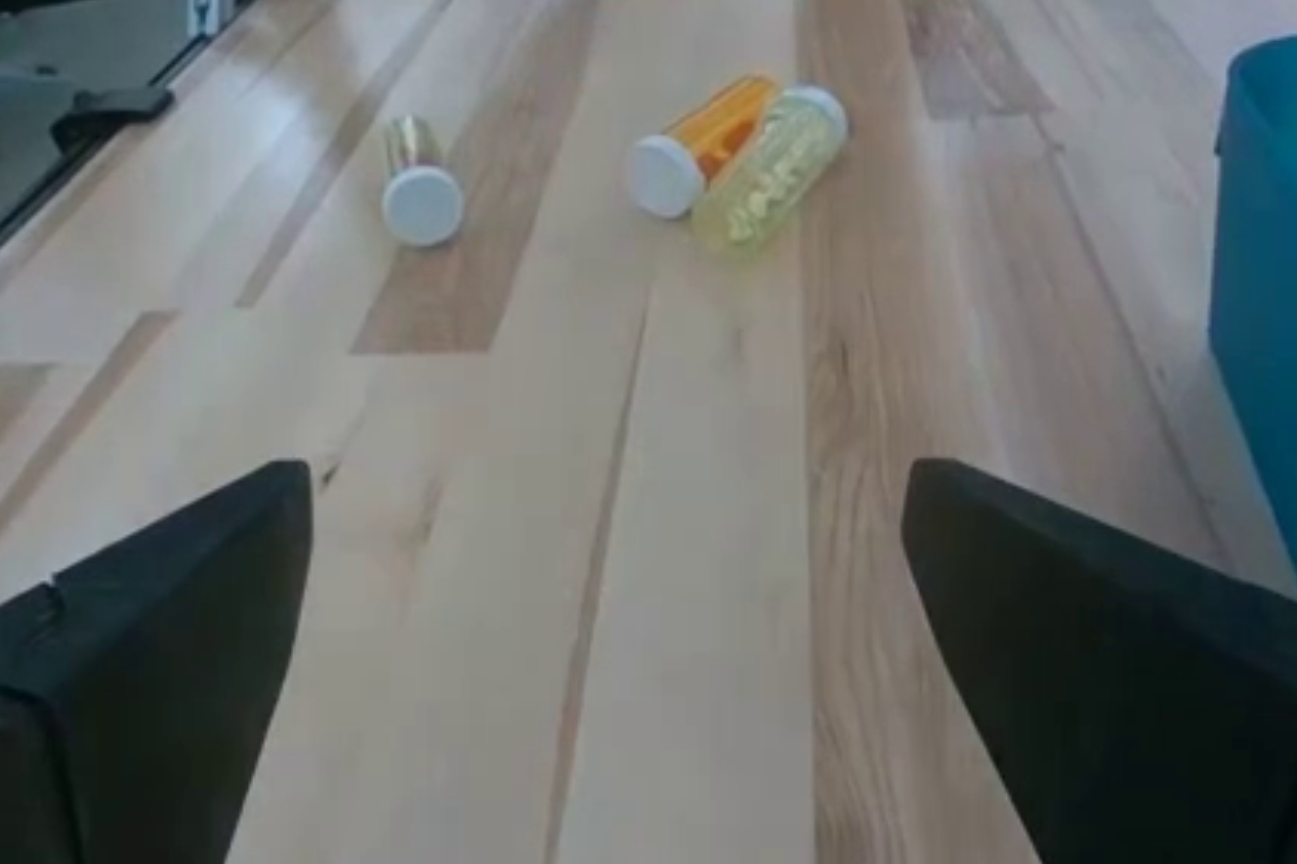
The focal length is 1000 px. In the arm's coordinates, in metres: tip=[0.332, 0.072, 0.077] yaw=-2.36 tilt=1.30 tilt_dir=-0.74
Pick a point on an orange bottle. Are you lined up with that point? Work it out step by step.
Orange bottle: pixel (702, 133)
Spot straight below the gripper: below the image
Error right in the image ~ 0.039 m
Error up in the image ~ 0.221 m
Image right, in the arm's axes = (cos(yaw), sin(yaw)) = (cos(-2.36), sin(-2.36)) = (-0.710, -0.704)
Image up, in the arm's axes = (-sin(yaw), cos(yaw)) = (0.704, -0.710)
Move = error right * image right + error up * image up = 0.039 * (-0.710, -0.704) + 0.221 * (0.704, -0.710) = (0.128, -0.184) m
Target = tip + move = (0.332, 0.072) + (0.128, -0.184) = (0.460, -0.112) m
Length of the move = sqrt(0.128**2 + (-0.184)**2) = 0.224 m
Lined up (within 0.02 m)? 0.224 >= 0.02, so no
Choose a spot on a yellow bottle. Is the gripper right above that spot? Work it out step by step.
Yellow bottle: pixel (766, 167)
Spot straight below the gripper: below the image
Error right in the image ~ 0.055 m
Error up in the image ~ 0.200 m
Image right, in the arm's axes = (cos(yaw), sin(yaw)) = (cos(-2.36), sin(-2.36)) = (-0.710, -0.704)
Image up, in the arm's axes = (-sin(yaw), cos(yaw)) = (0.704, -0.710)
Move = error right * image right + error up * image up = 0.055 * (-0.710, -0.704) + 0.200 * (0.704, -0.710) = (0.102, -0.181) m
Target = tip + move = (0.332, 0.072) + (0.102, -0.181) = (0.434, -0.109) m
Length of the move = sqrt(0.102**2 + (-0.181)**2) = 0.208 m
Lined up (within 0.02 m)? 0.208 >= 0.02, so no
